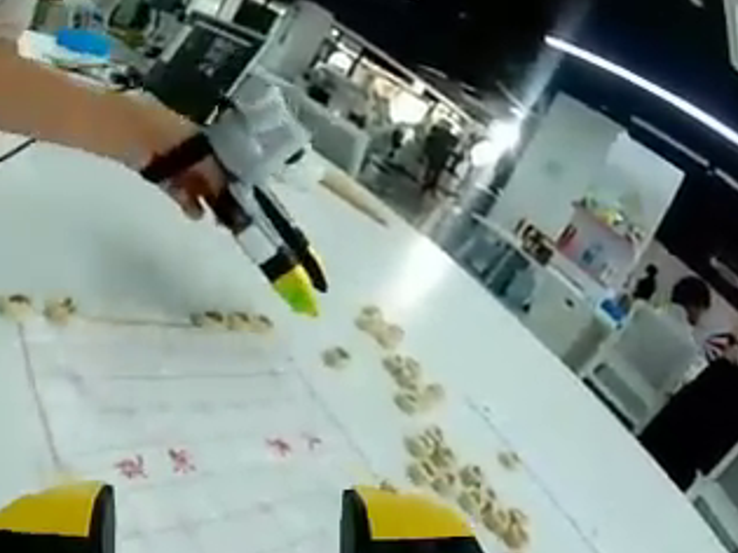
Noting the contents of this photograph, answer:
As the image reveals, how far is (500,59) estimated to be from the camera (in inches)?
193.00

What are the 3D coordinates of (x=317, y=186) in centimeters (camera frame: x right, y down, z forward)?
(-12.8, -22.9, 124.5)

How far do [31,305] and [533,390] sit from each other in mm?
778

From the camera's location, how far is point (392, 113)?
198.29 inches

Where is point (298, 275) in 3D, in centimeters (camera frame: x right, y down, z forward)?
(-6.1, -0.1, 42.5)

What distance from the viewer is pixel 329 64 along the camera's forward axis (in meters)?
4.91

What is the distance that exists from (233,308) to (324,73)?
4.95 metres

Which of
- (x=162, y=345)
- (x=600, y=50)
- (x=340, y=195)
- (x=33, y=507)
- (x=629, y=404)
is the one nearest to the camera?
(x=33, y=507)

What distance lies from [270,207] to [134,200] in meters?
0.24

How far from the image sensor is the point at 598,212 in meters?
3.91

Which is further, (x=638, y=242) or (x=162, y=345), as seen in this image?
(x=638, y=242)

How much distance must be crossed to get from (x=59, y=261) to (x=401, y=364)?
0.41 metres

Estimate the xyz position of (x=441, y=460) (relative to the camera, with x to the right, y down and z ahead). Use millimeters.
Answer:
(80, 179, 466)

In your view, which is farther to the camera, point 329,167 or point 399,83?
point 399,83

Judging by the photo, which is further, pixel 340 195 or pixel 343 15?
pixel 343 15

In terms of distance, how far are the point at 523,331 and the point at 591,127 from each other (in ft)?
14.66

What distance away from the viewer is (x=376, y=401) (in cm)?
49.4

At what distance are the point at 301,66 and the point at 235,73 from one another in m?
4.48

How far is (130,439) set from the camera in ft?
0.89

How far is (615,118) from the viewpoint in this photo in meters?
4.63

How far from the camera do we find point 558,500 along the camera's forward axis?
538 millimetres

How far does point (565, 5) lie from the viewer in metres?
3.26

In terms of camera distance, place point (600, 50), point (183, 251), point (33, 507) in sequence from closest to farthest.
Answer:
point (33, 507)
point (183, 251)
point (600, 50)
